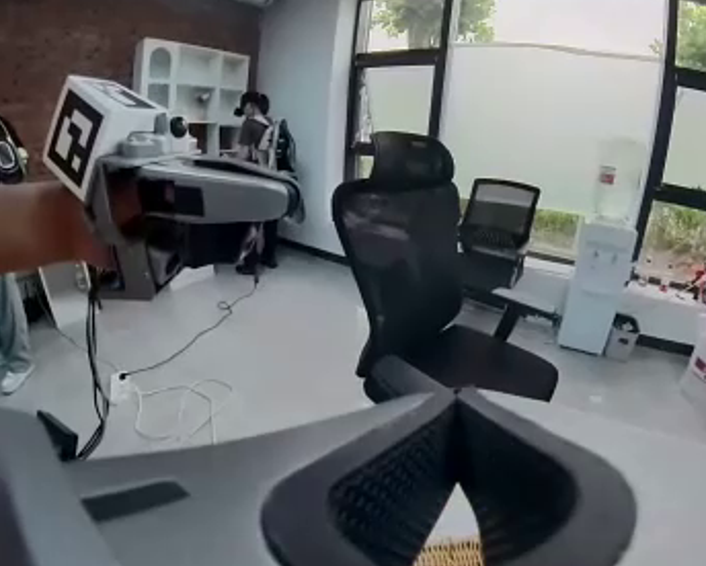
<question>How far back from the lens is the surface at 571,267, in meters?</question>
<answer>The camera is 1.90 m from the surface at 571,267.</answer>
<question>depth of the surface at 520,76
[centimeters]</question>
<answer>Close to 176 cm.</answer>
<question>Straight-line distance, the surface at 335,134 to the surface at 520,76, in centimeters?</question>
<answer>Just about 173 cm.</answer>
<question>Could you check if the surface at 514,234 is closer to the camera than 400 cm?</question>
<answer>yes</answer>
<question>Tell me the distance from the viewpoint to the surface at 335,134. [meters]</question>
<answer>Roughly 2.78 m from the viewpoint.</answer>
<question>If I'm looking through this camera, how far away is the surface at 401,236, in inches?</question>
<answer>The camera is 37 in from the surface at 401,236.</answer>
